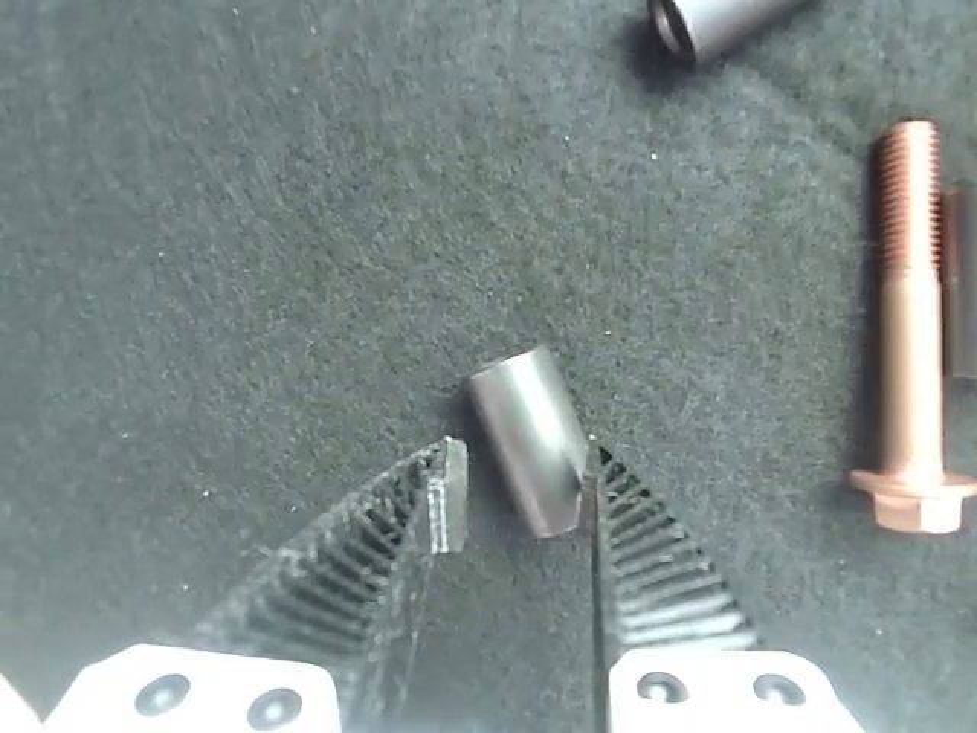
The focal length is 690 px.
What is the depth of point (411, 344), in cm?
16.5
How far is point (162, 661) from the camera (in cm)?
7.8
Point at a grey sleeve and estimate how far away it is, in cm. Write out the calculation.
Location: (527, 440)
Edges: (503, 360), (575, 527)
Span in pixels = sqrt((575 - 503)^2 + (527 - 360)^2) = 182 px
Real span ≈ 3.7 cm
Distance from the camera = focal length * real span / span in pixels = 690 * 3.7 / 182 = 14.0 cm
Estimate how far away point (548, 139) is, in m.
0.159
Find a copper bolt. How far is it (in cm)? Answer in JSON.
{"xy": [912, 321], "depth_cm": 14.7}
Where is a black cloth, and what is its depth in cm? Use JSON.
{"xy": [231, 229], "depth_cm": 17.0}
